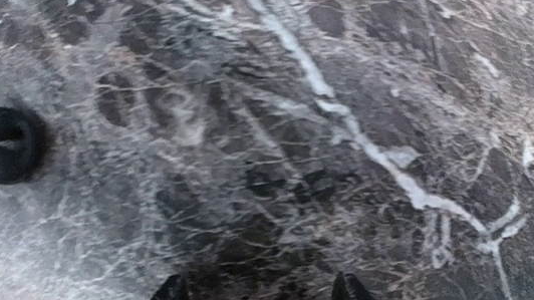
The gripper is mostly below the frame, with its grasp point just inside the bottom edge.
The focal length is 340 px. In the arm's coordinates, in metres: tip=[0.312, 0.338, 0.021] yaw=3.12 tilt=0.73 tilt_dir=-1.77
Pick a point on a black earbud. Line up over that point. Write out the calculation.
Black earbud: at (4, 166)
Spot straight below the gripper: (256, 285)
Gap right in the image ≈ -0.087 m
Gap up in the image ≈ 0.034 m
Image right, in the arm's axes = (cos(yaw), sin(yaw)) = (cos(3.12), sin(3.12)) = (-1.000, 0.022)
Image up, in the arm's axes = (-sin(yaw), cos(yaw)) = (-0.022, -1.000)
Move = gap right * image right + gap up * image up = -0.087 * (-1.000, 0.022) + 0.034 * (-0.022, -1.000) = (0.086, -0.036) m
Goal = tip + move = (0.312, 0.338) + (0.086, -0.036) = (0.398, 0.302) m
Distance to move = sqrt(0.086^2 + (-0.036)^2) = 0.093 m
Lined up already (within 0.02 m)? 0.093 >= 0.02, so no
